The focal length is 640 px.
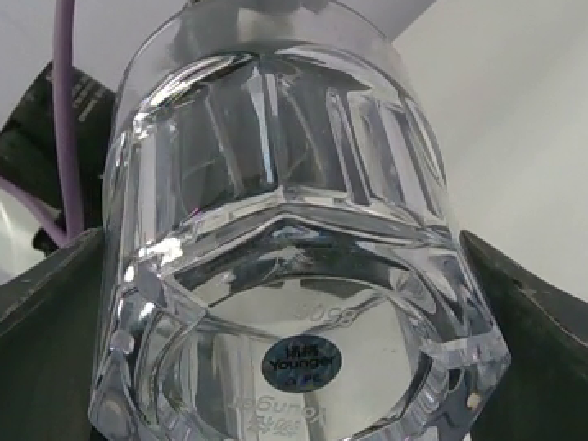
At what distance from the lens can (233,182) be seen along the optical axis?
99 millimetres

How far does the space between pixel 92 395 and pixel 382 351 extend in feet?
0.15

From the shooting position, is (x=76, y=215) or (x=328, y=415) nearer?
(x=328, y=415)

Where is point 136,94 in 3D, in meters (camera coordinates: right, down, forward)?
(-0.033, -0.027, 0.134)

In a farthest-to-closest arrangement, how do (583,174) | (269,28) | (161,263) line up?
(583,174)
(269,28)
(161,263)

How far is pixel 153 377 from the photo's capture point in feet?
0.33

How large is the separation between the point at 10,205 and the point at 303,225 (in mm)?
307

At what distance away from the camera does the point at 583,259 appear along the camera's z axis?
0.48 metres

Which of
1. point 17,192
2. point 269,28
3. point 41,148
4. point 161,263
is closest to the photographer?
point 161,263

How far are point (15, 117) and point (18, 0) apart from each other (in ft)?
1.71

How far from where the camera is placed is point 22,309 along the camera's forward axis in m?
0.10

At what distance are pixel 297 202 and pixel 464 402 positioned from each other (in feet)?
0.14

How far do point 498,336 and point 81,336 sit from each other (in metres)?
0.07

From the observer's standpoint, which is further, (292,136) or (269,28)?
(269,28)

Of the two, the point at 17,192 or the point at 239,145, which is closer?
the point at 239,145

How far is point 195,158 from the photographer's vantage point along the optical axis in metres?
0.11

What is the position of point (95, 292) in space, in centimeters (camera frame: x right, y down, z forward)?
(-4.0, 1.4, 13.0)

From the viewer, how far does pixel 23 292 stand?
10.7 cm

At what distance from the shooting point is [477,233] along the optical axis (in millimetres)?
562

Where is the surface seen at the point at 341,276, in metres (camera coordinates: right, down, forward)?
(0.007, 0.008, 0.095)

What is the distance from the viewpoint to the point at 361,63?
0.414ft

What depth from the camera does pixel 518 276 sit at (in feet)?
0.37

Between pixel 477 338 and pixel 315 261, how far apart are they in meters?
0.03
